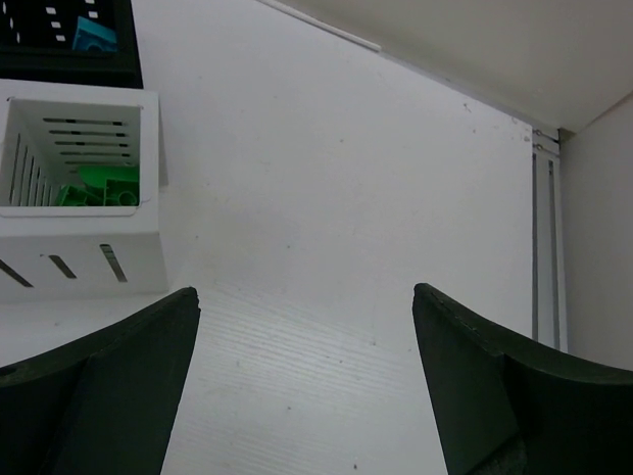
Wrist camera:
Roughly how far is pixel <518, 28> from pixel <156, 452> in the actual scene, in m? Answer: 0.599
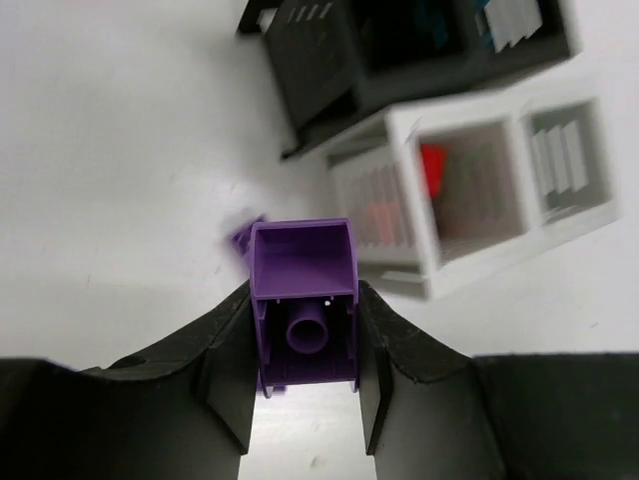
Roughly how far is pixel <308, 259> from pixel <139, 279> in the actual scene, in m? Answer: 0.183
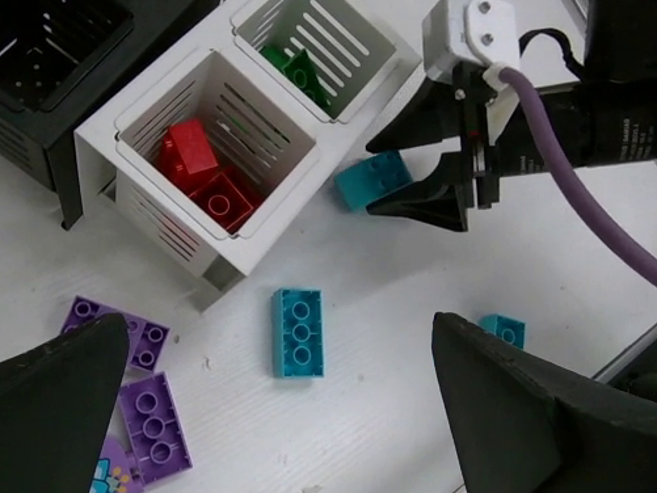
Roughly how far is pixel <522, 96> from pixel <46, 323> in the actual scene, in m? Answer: 0.313
